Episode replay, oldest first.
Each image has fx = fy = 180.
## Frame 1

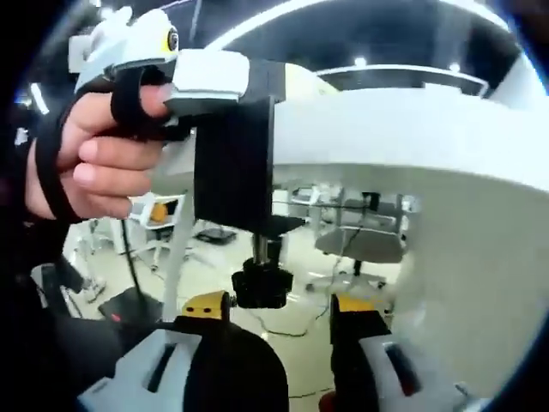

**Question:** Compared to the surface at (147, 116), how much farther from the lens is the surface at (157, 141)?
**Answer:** 2.9 centimetres

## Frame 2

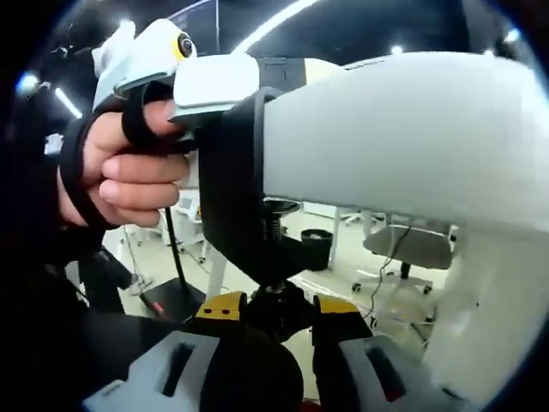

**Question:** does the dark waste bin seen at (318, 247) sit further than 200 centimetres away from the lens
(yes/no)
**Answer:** No

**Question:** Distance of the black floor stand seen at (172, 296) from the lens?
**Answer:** 84.3 centimetres

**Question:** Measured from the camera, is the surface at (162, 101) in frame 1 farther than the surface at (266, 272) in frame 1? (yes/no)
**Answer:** No

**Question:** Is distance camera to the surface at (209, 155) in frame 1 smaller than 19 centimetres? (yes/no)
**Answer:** Yes

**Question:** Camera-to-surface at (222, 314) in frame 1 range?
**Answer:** 7.4 centimetres

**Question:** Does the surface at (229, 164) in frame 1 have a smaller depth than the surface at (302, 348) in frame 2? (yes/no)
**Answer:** Yes

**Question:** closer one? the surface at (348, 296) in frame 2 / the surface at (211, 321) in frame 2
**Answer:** The surface at (211, 321) in frame 2

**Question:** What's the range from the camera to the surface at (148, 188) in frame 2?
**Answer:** 8.6 centimetres

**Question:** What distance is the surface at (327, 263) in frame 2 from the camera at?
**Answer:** 145.9 centimetres

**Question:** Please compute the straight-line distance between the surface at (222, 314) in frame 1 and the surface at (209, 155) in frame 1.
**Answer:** 7.8 centimetres

